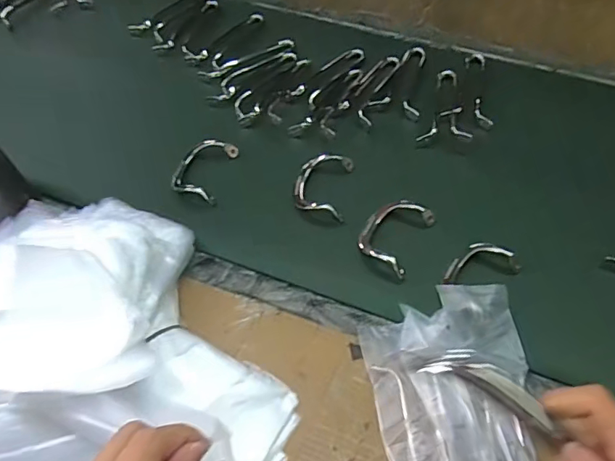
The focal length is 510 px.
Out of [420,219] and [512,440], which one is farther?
[420,219]

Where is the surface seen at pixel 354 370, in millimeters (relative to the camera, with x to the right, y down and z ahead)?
(47, 141, 514)

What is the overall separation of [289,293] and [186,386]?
0.15 meters

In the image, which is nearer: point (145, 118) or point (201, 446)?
point (201, 446)

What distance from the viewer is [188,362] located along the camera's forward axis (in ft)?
1.60

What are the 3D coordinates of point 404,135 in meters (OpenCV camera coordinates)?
(0.136, -0.132, 0.712)

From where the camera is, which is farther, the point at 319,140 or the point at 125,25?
the point at 125,25

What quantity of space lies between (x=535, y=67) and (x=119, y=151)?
0.63 meters

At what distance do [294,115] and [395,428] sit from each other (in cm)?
44.4

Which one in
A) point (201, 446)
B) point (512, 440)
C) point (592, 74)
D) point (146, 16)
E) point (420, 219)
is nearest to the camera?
point (201, 446)

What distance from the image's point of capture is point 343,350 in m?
0.53

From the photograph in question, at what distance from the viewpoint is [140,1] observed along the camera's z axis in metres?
0.93

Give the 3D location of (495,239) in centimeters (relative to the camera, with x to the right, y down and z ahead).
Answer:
(24.3, 1.2, 65.2)

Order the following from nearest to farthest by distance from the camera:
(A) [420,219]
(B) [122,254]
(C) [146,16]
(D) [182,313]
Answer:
(B) [122,254], (D) [182,313], (A) [420,219], (C) [146,16]

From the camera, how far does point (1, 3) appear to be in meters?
0.93

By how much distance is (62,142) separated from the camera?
0.64m

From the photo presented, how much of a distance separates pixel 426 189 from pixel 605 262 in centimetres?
23.3

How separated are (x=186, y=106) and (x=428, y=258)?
0.41 meters

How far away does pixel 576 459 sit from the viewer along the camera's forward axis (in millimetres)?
304

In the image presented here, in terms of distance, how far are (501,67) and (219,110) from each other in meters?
0.44

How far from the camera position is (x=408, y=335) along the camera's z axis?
501mm

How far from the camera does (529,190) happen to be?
0.64 m

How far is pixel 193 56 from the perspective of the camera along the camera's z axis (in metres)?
0.82
